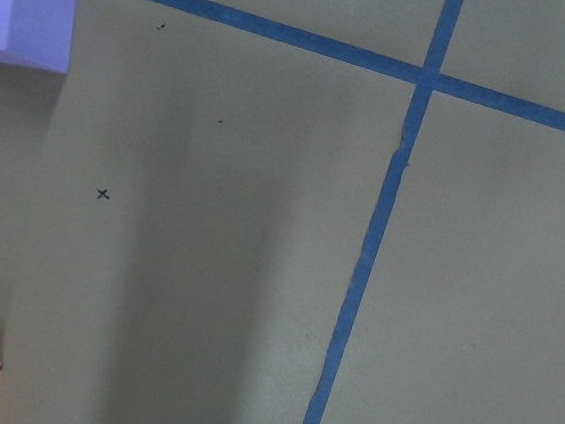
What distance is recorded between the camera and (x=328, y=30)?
0.31m

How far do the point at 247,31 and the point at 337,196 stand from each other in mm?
111

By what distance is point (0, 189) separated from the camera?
0.34 meters

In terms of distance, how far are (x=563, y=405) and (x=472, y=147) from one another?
171 mm

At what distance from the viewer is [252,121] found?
0.32 m

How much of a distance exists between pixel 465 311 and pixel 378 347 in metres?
0.06

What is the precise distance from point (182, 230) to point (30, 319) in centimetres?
11.5

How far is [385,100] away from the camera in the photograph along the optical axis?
12.23 inches

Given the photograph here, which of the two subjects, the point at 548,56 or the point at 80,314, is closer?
the point at 548,56

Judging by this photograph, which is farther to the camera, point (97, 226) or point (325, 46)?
point (97, 226)

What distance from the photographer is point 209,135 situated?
322 mm

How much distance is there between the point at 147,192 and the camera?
32.8cm

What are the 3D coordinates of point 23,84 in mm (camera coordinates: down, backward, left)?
(-77, -330, 157)

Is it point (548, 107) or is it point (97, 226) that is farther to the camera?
point (97, 226)

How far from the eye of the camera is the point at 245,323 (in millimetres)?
329

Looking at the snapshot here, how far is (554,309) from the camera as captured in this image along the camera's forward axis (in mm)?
311

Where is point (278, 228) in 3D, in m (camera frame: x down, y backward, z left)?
(0.010, -0.323, 0.002)

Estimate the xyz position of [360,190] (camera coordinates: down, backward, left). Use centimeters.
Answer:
(-1.3, -31.6, -4.7)

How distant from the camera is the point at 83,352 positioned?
0.34 metres

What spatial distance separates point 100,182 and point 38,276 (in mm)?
72

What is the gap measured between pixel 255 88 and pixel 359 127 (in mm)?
66
